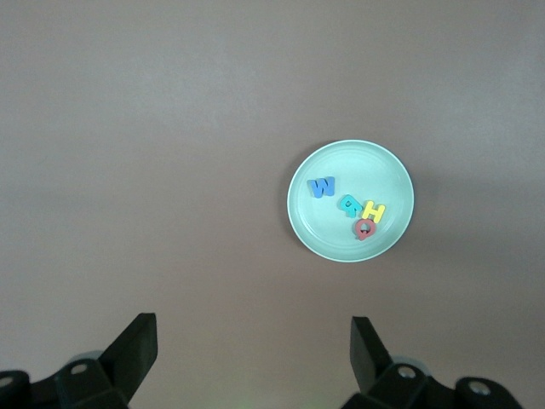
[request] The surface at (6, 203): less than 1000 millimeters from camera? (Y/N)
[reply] Y
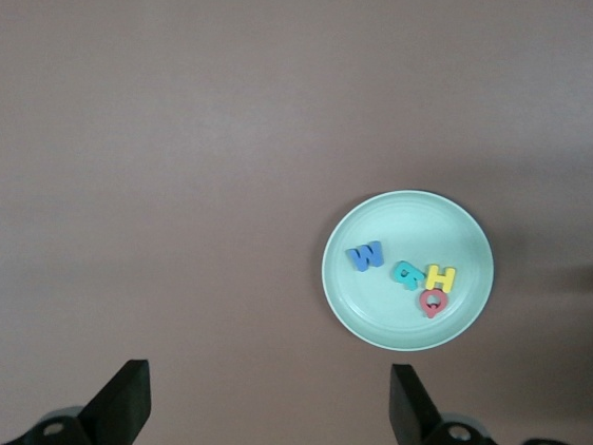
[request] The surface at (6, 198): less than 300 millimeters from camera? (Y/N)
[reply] N
